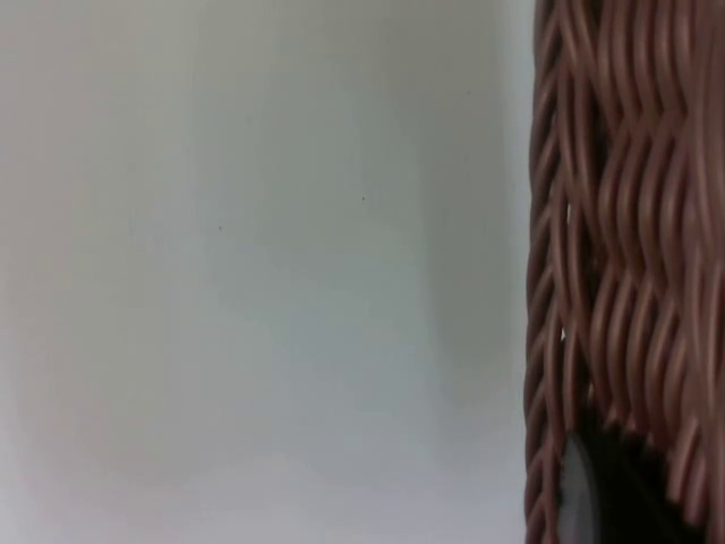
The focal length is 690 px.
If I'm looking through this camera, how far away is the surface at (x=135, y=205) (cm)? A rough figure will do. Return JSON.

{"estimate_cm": 24}

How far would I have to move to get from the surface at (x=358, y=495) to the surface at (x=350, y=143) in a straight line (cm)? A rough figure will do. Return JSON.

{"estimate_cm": 15}

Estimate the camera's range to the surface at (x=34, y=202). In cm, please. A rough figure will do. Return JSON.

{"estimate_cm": 23}

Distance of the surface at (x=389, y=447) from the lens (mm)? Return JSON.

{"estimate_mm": 296}

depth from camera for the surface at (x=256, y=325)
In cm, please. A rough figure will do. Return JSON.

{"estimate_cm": 26}

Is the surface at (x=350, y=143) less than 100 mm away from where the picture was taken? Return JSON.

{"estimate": false}

